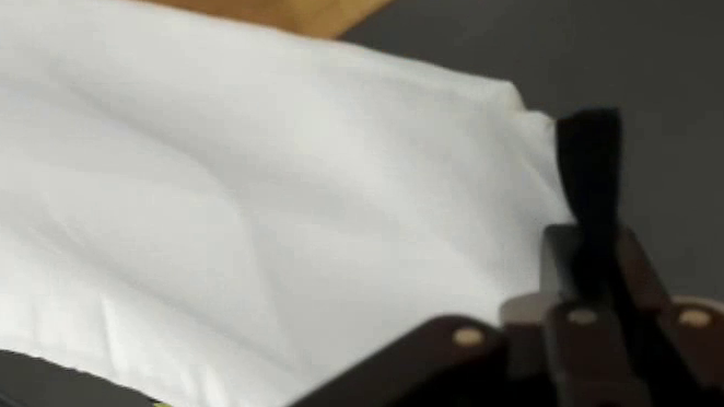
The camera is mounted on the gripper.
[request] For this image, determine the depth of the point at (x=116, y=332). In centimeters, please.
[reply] Maybe 22.1 cm.
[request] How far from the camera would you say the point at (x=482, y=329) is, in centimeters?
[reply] Looks like 11.8 cm.
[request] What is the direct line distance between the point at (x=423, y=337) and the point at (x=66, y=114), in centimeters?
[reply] About 14.2 cm apart.
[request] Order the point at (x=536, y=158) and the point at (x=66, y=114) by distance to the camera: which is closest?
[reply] I'd say the point at (x=536, y=158).
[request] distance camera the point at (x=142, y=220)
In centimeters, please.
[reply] The point at (x=142, y=220) sits about 21.4 cm away.
